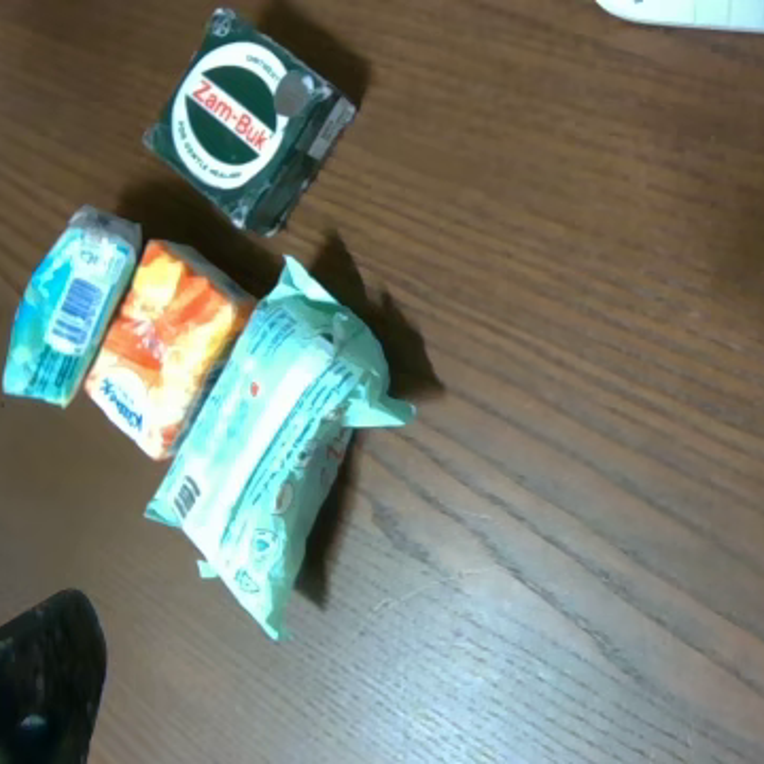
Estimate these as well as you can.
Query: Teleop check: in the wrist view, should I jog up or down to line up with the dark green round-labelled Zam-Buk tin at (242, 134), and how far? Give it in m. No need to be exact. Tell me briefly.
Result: That's 0.05 m up, gripper frame.
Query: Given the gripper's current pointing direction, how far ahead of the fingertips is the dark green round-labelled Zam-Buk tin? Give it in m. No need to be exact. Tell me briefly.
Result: 0.20 m more.
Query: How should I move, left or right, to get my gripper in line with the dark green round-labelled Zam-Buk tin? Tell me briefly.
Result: Pretty sure it's left.
